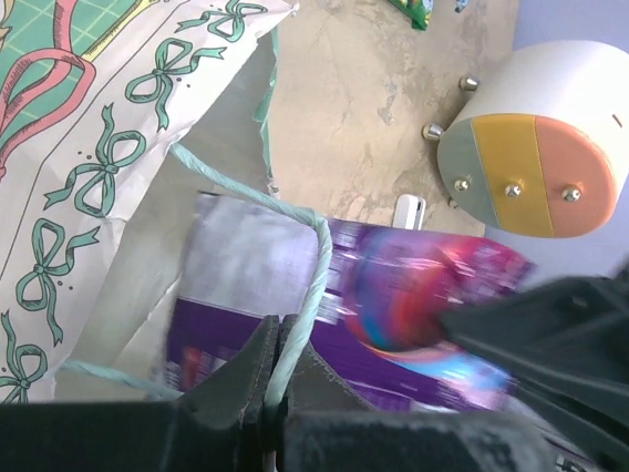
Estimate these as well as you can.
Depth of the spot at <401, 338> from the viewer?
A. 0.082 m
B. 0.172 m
B.
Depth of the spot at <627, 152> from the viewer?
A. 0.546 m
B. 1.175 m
A.
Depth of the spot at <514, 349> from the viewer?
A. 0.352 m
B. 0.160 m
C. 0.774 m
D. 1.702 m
B.
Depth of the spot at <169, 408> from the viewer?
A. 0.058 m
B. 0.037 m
B.
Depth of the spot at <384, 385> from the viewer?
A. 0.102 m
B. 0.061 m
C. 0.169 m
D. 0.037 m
C.
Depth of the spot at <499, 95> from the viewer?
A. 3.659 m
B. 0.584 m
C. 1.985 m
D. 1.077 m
B.
